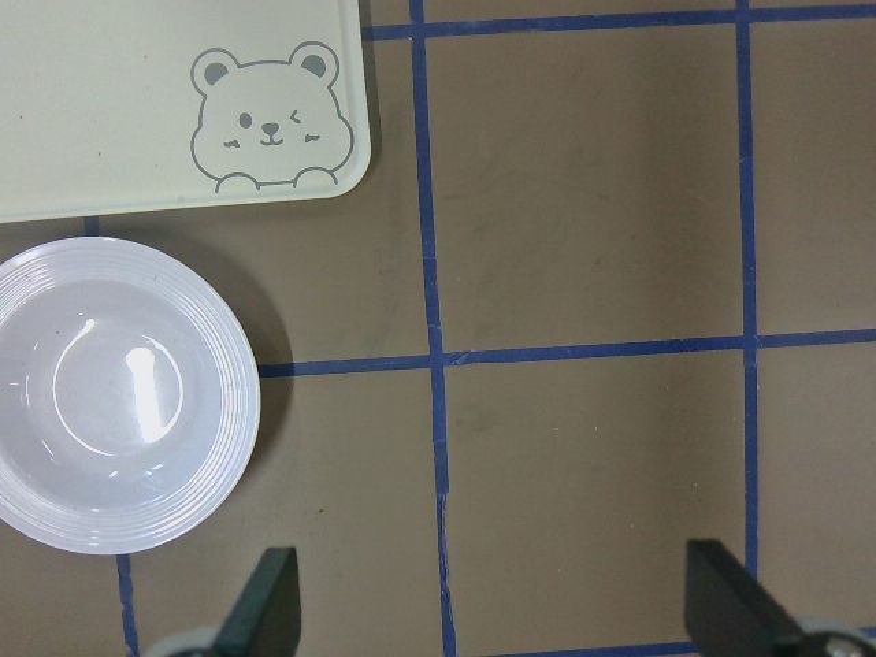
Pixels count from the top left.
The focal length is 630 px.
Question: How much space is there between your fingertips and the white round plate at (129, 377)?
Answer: 39.2 centimeters

